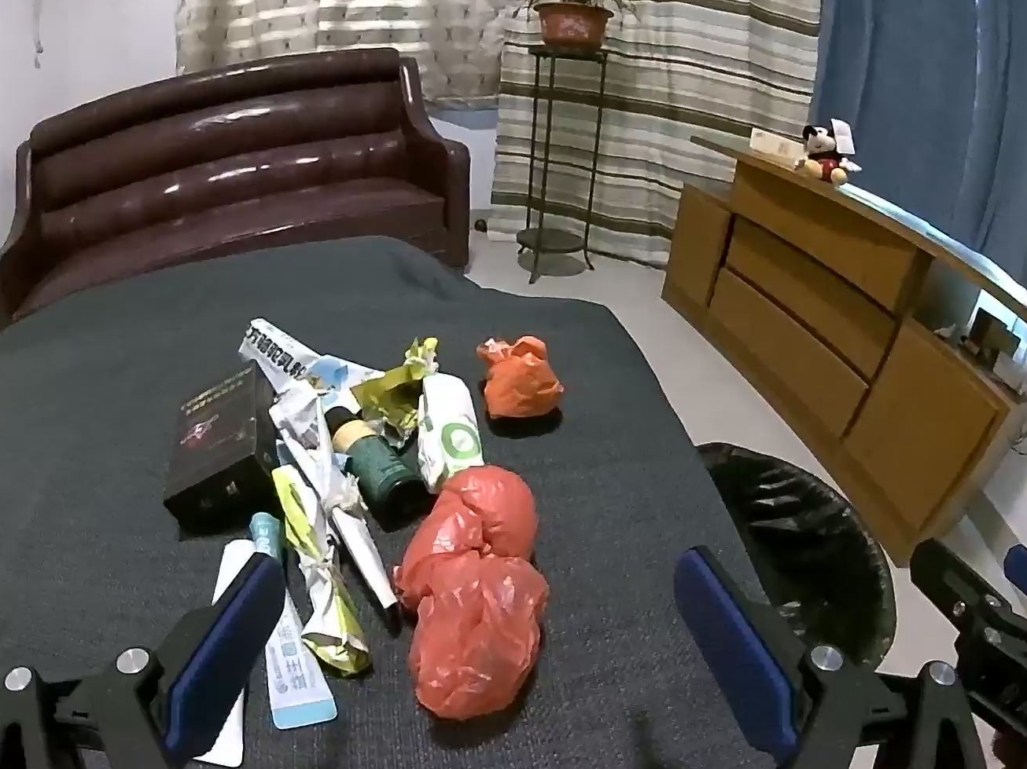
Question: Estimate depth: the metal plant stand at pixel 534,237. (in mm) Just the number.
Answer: 1764

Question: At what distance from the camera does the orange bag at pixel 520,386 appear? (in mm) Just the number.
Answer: 234

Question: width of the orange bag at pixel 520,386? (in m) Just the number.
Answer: 0.033

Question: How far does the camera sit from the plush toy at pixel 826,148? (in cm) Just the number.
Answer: 89.8

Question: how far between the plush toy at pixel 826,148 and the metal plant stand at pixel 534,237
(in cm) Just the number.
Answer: 113.9

